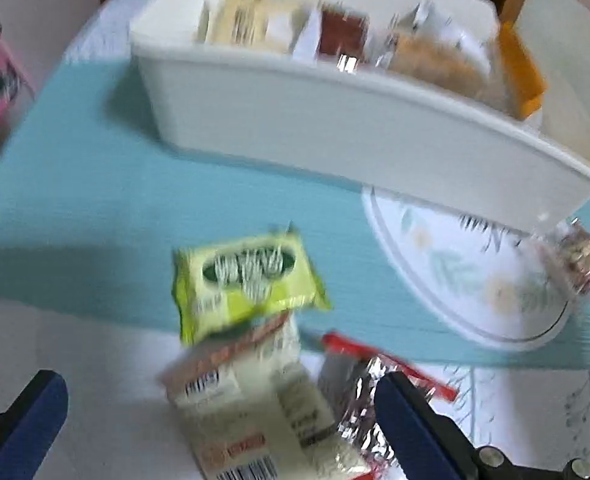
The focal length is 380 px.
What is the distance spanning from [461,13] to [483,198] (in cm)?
23.4

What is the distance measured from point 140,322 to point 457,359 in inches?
6.76

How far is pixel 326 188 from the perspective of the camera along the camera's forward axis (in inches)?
9.14

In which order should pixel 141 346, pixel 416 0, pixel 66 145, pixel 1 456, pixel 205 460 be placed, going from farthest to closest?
pixel 416 0, pixel 66 145, pixel 141 346, pixel 205 460, pixel 1 456

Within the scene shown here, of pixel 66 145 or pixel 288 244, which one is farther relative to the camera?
pixel 66 145

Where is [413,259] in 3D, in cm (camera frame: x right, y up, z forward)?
(7.1, -1.0, 21.7)

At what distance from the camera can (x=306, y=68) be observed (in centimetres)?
15.9

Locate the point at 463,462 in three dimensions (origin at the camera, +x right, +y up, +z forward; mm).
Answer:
(40, -47, 67)

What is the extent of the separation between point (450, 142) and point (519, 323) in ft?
0.402

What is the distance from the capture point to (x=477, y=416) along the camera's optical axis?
0.175 m

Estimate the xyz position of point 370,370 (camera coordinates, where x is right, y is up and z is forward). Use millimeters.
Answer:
(34, -54, 153)

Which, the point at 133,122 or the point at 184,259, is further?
the point at 133,122

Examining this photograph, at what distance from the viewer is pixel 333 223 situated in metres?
0.220

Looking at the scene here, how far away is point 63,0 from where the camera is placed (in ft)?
2.992

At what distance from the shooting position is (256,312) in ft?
0.554

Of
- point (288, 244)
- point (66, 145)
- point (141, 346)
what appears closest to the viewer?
point (141, 346)

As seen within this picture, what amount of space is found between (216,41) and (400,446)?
231 mm

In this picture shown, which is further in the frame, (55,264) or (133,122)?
(133,122)

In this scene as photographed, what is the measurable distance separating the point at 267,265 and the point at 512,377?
16.4cm

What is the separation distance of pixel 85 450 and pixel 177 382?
0.183 feet

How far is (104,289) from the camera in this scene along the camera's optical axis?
6.85 inches

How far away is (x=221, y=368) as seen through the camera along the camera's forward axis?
143mm

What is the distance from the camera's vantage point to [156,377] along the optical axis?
158 mm
